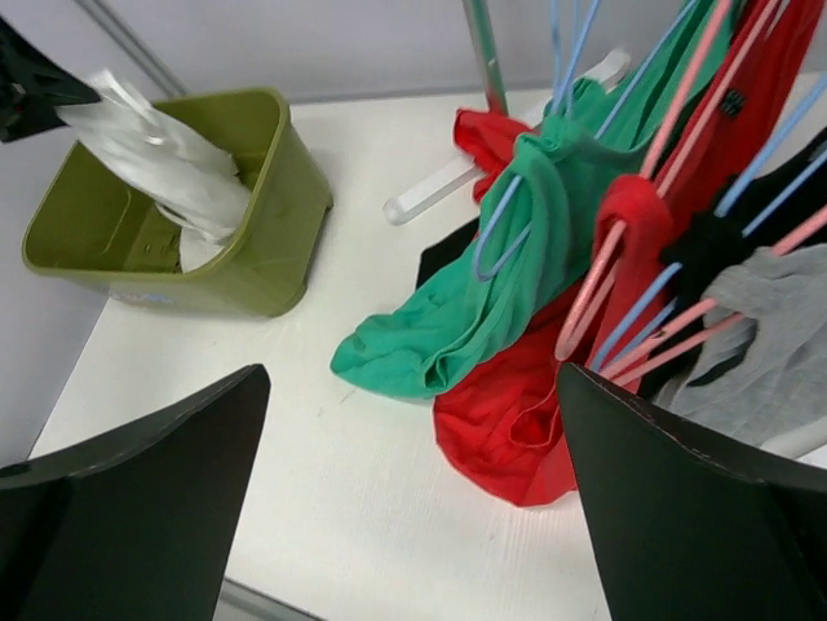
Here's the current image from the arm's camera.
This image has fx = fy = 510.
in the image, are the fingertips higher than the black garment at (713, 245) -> No.
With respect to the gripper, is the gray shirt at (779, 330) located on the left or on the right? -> It's right for the gray shirt at (779, 330).
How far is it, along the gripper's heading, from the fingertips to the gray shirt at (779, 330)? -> 0.083 metres from the fingertips.
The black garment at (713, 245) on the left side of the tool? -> No
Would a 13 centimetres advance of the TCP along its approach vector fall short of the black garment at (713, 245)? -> No
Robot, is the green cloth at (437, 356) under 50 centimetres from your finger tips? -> Yes
